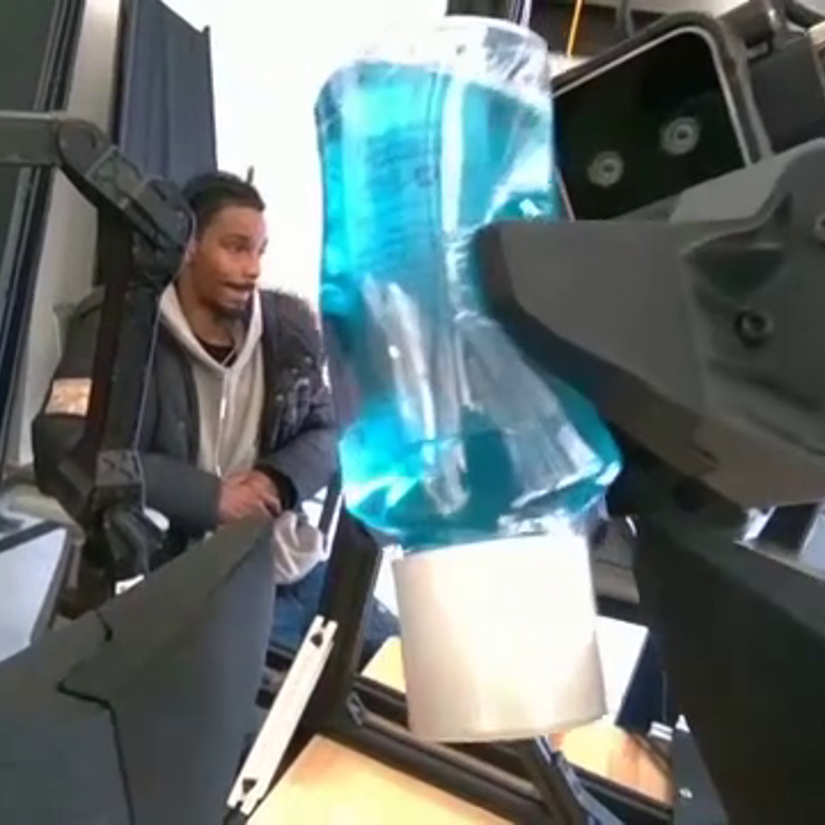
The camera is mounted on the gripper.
the white cap - width: 2 cm
